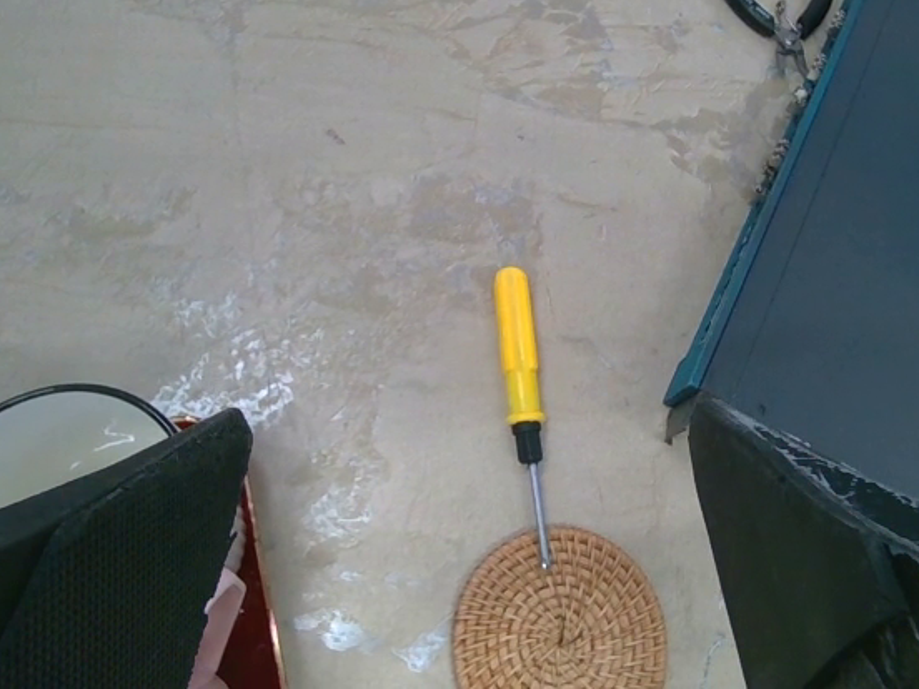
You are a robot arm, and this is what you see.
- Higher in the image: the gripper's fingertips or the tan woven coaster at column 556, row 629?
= The gripper's fingertips
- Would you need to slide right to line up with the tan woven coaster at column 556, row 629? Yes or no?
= Yes
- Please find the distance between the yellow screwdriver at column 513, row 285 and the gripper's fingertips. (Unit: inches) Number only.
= 8.6
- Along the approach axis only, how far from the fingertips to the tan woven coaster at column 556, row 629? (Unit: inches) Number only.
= 0.9
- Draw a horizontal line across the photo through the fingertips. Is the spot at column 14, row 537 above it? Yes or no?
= No
